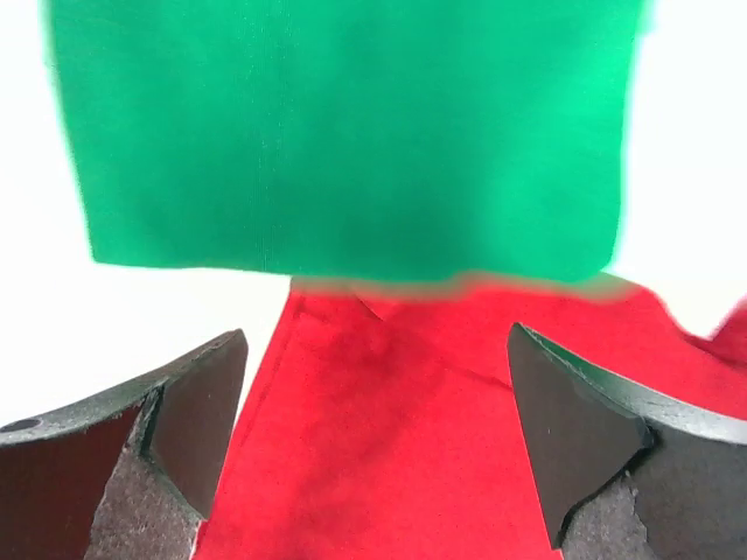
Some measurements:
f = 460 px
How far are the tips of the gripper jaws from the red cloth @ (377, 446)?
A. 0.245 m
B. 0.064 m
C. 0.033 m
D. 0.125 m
A. 0.245 m
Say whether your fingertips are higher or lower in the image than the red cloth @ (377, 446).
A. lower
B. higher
B. higher
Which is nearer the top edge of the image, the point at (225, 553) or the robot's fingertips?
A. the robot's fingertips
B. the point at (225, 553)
A. the robot's fingertips
